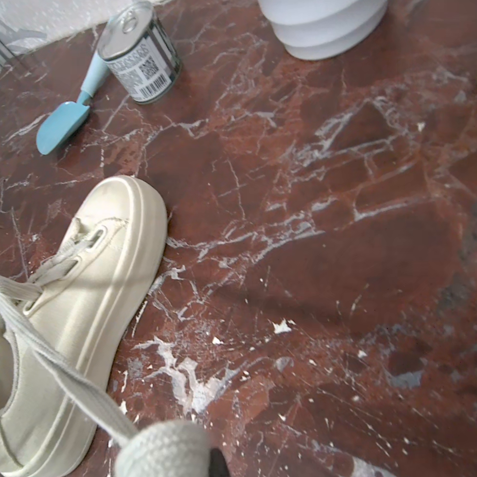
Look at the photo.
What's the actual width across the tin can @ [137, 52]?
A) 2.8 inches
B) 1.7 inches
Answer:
A
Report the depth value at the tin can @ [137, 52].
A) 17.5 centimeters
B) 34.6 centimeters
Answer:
B
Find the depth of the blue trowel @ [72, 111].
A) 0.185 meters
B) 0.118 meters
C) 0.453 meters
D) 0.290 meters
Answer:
C
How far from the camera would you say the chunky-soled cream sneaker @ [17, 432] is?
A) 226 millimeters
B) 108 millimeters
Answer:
A
